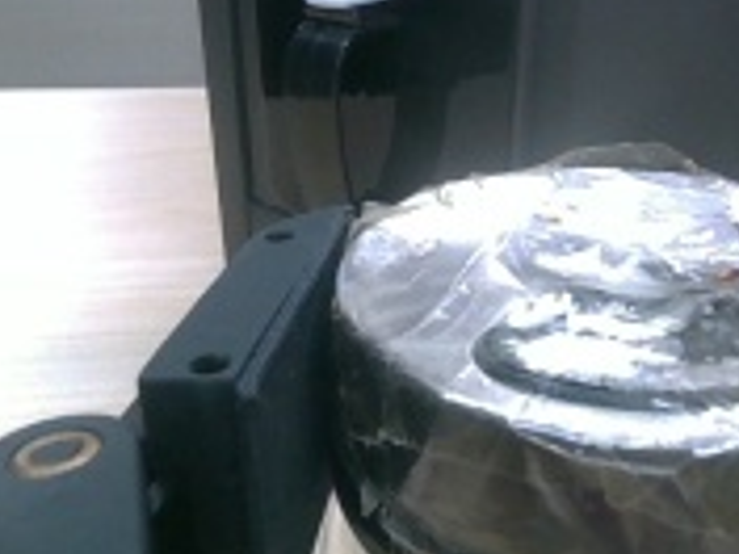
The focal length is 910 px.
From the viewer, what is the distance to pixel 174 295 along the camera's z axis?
0.335m

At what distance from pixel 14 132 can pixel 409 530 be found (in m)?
0.481

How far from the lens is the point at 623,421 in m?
0.066

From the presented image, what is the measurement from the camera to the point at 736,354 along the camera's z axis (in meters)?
0.072

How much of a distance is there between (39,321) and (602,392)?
0.280m

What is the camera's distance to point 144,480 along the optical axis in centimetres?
7.1

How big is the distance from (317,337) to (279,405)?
0.012 metres

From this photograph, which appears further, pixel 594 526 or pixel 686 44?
pixel 686 44

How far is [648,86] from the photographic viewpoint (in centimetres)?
21.6

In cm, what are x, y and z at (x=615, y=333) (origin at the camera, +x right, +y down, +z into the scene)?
(2.1, 0.5, 7.5)

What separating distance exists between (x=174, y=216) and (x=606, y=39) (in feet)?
0.780

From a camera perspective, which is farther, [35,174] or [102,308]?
[35,174]

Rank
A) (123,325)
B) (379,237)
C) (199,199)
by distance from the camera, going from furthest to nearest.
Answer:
1. (199,199)
2. (123,325)
3. (379,237)

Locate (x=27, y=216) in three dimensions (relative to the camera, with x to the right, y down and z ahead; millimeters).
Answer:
(-139, -26, 403)

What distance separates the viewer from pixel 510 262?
87 millimetres

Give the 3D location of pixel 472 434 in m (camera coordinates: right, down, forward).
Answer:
(0.008, 0.012, 0.069)

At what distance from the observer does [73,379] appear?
28.6 centimetres

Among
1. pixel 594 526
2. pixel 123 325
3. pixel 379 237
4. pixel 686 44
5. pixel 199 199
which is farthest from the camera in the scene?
pixel 199 199

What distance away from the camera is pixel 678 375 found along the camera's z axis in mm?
70

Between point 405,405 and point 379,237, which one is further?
point 379,237

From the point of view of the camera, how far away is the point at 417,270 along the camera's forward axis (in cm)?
8.8

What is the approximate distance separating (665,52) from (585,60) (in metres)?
0.021
